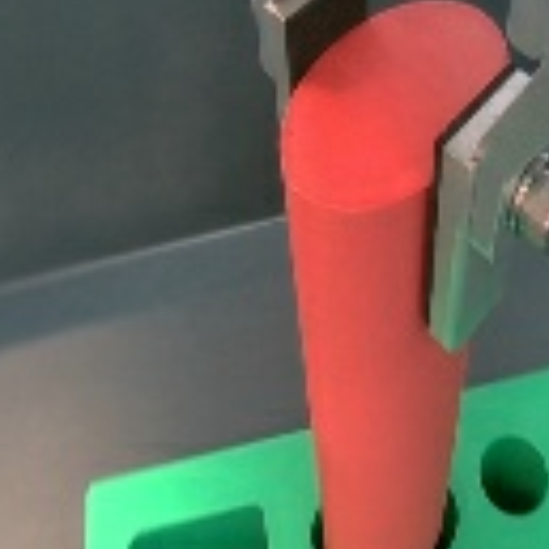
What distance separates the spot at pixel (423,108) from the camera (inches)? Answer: 4.8 in
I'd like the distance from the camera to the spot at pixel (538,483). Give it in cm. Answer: 25.5 cm
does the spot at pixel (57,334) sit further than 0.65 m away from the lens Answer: no
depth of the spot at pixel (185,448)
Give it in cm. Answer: 33.0 cm
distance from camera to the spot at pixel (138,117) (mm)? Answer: 363 mm
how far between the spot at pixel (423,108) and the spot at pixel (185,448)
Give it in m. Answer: 0.237 m
